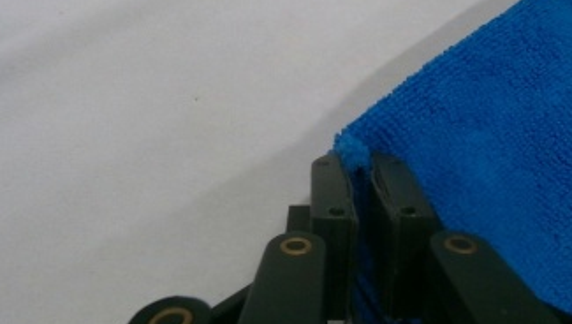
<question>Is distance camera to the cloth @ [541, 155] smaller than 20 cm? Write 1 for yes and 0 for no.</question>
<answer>1</answer>
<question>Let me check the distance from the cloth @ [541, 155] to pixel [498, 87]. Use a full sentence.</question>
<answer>The distance separating the cloth @ [541, 155] and pixel [498, 87] is roughly 2.4 cm.</answer>
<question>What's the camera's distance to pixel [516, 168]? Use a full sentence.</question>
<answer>Pixel [516, 168] lies at roughly 10.0 cm from the camera.</answer>
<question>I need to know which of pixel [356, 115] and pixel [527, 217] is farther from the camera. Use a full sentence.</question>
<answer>Comparing pixel [527, 217] and pixel [356, 115], the more distant object is pixel [356, 115].</answer>
